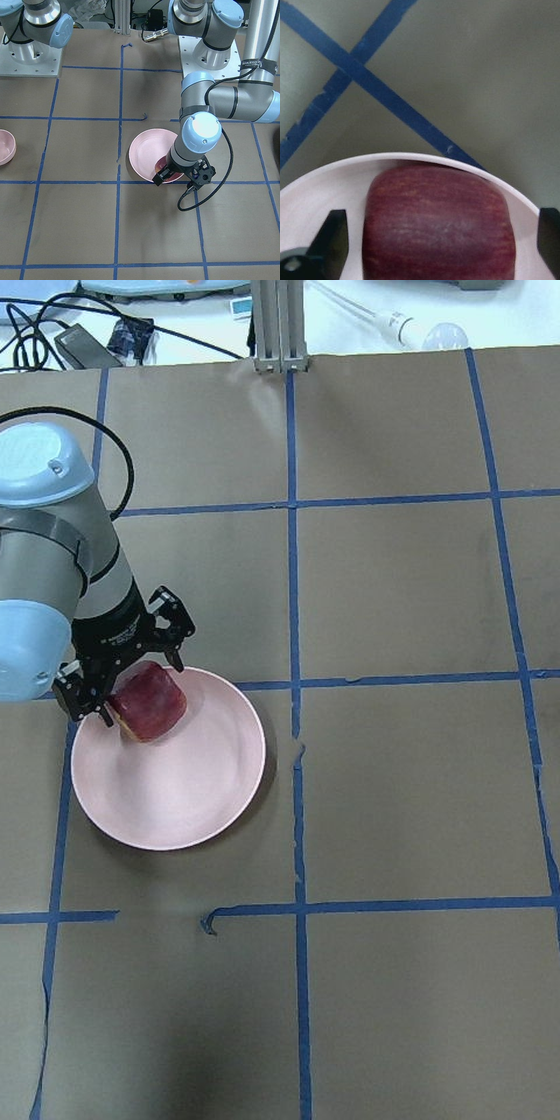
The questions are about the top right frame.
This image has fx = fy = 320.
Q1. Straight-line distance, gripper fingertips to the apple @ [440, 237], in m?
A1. 0.038

